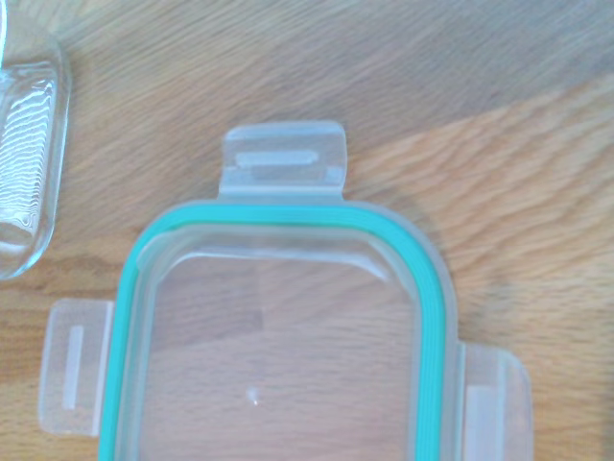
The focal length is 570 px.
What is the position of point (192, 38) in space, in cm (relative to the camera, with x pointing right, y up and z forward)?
(-4.9, 7.8, 23.2)

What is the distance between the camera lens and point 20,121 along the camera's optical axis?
0.244 meters

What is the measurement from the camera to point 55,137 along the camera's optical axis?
248mm

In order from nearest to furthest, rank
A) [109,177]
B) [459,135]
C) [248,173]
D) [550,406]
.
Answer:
1. [550,406]
2. [459,135]
3. [248,173]
4. [109,177]

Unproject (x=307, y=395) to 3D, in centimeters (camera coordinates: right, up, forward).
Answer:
(-0.3, -5.3, 18.9)

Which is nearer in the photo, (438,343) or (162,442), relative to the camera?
(438,343)

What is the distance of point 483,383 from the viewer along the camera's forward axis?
0.543ft

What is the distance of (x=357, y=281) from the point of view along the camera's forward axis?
187 mm

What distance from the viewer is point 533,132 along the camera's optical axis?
17.1cm

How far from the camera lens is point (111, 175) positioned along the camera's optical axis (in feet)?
0.790

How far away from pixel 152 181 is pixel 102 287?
48 mm

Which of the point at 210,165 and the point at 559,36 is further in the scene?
the point at 210,165

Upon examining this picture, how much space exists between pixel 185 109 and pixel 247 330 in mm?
92

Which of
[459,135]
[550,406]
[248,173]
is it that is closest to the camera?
[550,406]

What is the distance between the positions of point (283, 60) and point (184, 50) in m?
0.047

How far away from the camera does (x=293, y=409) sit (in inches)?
7.49

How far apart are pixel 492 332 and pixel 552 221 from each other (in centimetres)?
3.6

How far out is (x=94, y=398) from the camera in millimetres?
216

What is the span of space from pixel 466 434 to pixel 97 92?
20.1cm

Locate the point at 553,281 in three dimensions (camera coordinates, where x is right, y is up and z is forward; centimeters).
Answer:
(6.7, -1.3, 16.3)

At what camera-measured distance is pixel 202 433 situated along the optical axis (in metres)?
0.204

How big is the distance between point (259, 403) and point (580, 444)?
0.099m
